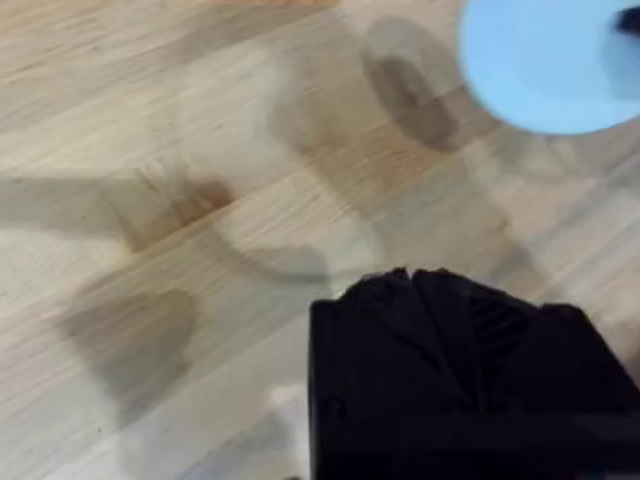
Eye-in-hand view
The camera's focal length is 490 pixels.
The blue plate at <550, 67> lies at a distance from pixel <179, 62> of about 21.4 cm.
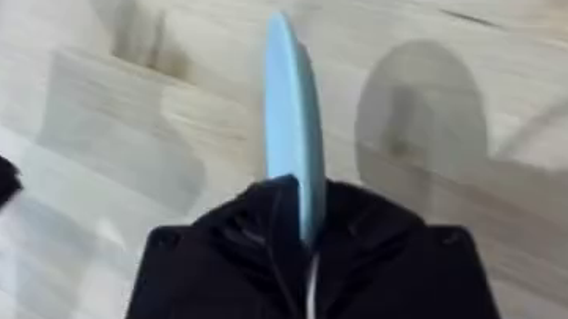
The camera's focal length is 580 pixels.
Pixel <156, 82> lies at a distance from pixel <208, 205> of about 9.9 cm.
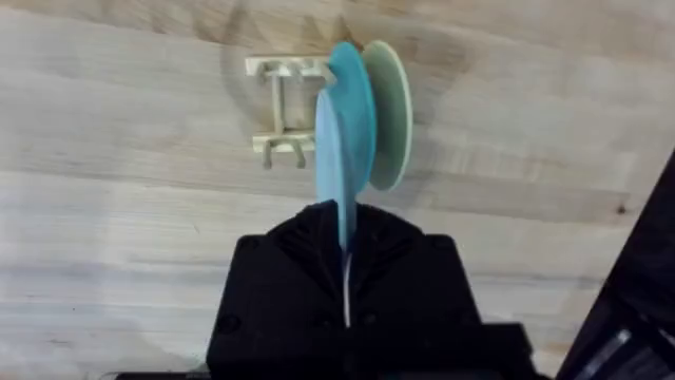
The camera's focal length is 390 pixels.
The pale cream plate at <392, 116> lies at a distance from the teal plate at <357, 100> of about 2.7 cm.
